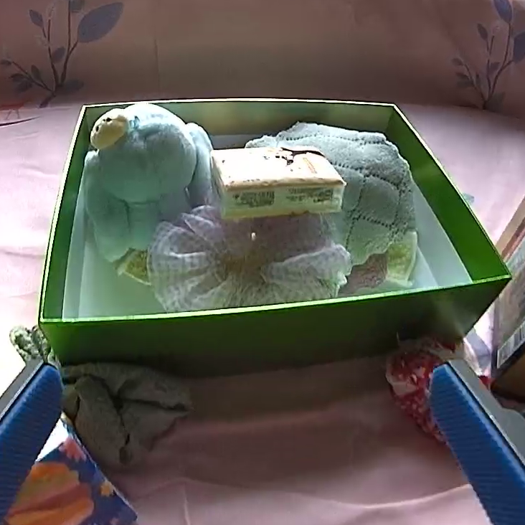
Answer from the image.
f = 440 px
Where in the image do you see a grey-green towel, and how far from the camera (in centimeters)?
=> <376, 179>, 31 centimeters
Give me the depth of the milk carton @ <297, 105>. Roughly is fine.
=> Not in the image
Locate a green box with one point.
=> <272, 330>
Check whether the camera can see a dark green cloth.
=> Yes
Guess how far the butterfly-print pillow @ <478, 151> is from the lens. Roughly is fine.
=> Not visible
